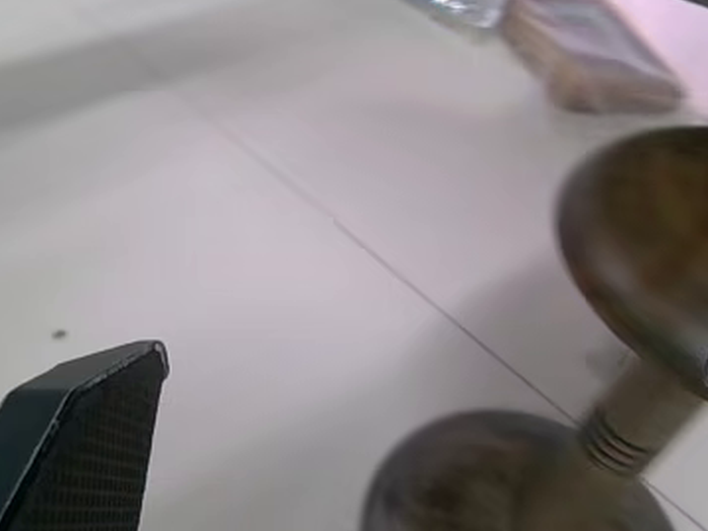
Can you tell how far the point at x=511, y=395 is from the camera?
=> Approx. 0.337 meters
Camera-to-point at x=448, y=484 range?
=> Approx. 0.278 meters
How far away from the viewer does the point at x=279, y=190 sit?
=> Approx. 0.424 meters
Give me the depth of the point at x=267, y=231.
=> Approx. 0.396 meters
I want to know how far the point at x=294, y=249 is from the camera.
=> Approx. 0.390 meters
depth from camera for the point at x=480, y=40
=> Approx. 0.622 meters
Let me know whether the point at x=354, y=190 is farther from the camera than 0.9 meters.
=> No
